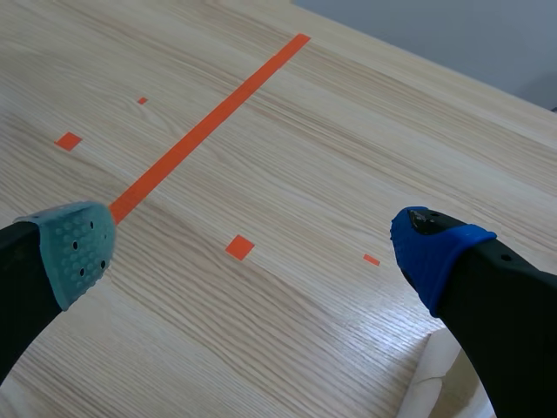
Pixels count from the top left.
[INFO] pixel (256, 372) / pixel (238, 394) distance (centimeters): 2
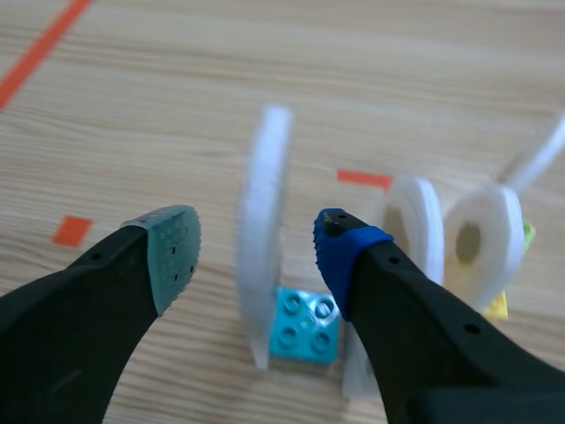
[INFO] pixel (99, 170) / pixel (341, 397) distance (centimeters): 21
